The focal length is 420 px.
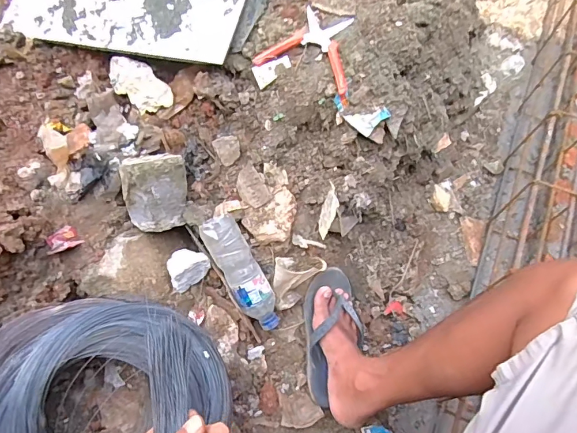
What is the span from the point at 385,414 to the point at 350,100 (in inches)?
23.19

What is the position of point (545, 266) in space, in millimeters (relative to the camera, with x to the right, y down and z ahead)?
(301, 58, 513)

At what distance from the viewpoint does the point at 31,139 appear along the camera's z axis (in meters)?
0.754

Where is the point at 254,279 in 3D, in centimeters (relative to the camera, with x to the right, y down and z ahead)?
(-5.9, 10.8, 71.8)

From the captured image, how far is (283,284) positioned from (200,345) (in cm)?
17.9

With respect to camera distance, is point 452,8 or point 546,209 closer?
point 452,8

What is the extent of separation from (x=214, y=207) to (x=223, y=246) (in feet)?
0.335

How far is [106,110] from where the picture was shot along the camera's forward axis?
76.0cm

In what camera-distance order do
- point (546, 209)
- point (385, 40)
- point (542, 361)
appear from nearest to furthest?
point (542, 361), point (385, 40), point (546, 209)

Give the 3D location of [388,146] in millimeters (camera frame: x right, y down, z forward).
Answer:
(180, -126, 775)

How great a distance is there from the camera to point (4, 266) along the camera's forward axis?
2.136 feet

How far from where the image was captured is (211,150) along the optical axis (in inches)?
31.03

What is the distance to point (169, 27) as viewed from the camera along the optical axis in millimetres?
744

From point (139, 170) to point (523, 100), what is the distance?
96.7 centimetres

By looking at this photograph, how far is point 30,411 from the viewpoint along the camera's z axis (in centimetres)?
54.4

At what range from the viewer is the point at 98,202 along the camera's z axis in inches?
29.24

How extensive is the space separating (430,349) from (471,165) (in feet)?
1.892

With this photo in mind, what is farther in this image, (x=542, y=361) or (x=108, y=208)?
(x=108, y=208)

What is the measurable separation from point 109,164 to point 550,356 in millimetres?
701

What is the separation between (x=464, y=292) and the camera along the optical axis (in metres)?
0.876

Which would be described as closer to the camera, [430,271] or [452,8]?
[452,8]

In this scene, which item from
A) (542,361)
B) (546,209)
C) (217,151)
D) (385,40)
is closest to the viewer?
(542,361)

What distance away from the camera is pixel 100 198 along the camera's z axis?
2.433ft
